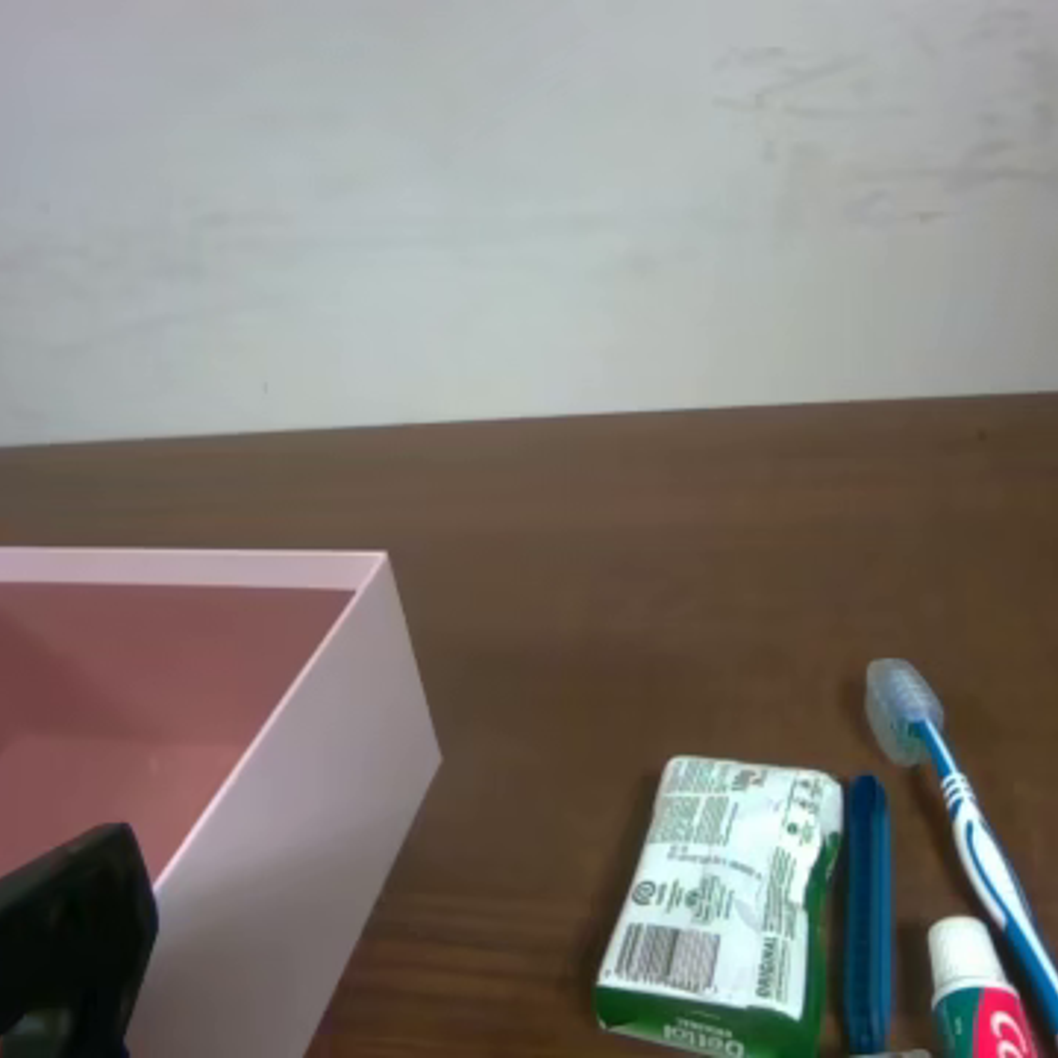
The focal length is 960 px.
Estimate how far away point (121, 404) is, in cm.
68.0
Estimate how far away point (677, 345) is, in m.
0.61
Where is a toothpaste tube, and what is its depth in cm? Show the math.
Pixel: (977, 1000)
Edges: (933, 1004), (1009, 982)
Span in the image = sqrt((1009 - 933)^2 + (1004 - 982)^2) = 79 px
True span: about 1.9 cm
Distance from the camera = focal length * true span / span in the image = 960 * 1.9 / 79 = 23.1 cm
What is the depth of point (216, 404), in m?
0.67
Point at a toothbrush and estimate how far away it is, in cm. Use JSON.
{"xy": [903, 706], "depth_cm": 32.5}
